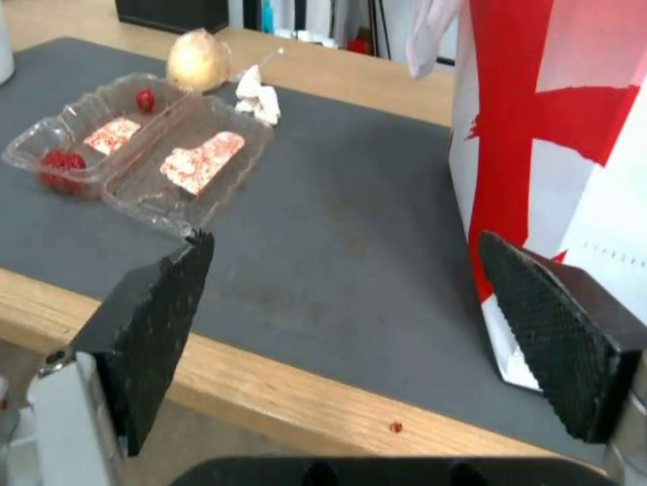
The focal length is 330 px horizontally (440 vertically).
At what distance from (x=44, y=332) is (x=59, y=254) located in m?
0.066

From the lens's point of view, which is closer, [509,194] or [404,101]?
[509,194]

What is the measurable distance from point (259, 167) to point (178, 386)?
0.741 ft

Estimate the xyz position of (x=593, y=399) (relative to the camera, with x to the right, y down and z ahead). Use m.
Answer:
(0.063, 0.028, 0.076)

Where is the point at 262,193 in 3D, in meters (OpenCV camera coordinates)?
(-0.071, -0.041, 0.375)

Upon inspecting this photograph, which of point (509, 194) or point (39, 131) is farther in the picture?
point (39, 131)

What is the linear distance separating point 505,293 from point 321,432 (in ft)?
0.512

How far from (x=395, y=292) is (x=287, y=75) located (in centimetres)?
42.7

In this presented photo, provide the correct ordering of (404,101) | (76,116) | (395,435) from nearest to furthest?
(395,435) → (76,116) → (404,101)

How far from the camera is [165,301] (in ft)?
0.299

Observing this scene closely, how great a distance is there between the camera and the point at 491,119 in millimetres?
240

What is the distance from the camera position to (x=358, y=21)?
8.902 feet

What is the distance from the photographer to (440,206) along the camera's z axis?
39.5 cm

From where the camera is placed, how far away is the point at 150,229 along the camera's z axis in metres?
0.321

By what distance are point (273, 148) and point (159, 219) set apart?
0.554 ft

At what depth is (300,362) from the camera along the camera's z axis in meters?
0.253

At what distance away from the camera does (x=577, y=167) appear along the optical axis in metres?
0.187

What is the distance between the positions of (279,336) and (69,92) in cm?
45.5

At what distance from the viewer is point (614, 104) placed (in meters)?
0.170

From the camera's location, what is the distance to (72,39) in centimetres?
61.1

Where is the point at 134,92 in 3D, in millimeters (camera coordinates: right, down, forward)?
(-265, -155, 455)

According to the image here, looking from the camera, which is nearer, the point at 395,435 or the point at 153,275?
the point at 153,275

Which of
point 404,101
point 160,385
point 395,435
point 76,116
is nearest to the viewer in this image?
point 160,385
